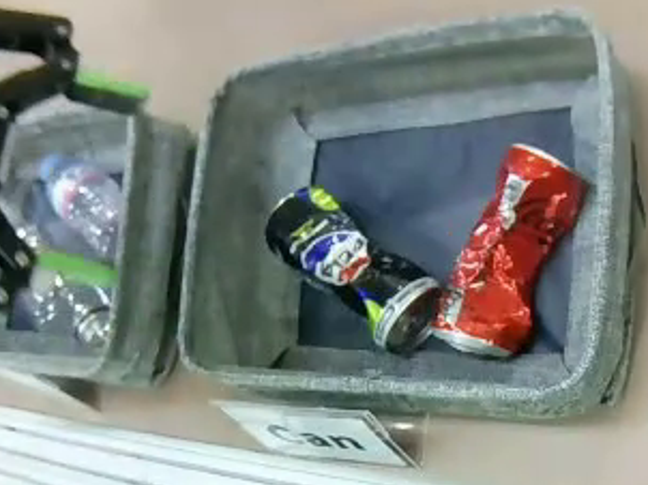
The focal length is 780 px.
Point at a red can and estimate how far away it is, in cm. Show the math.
Location: (483, 318)
Edges: (472, 352), (549, 155)
Size in the image = √((549 - 472)² + (352 - 155)²) = 212 px
Physical size ≈ 12.8 cm
Distance from the camera = focal length · physical size / size in the image = 780 · 12.8 / 212 = 47.1 cm
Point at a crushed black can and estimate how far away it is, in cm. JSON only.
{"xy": [318, 241], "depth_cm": 51.7}
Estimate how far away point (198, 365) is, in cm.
51.9
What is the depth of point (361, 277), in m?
0.497
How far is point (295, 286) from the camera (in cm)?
58.1
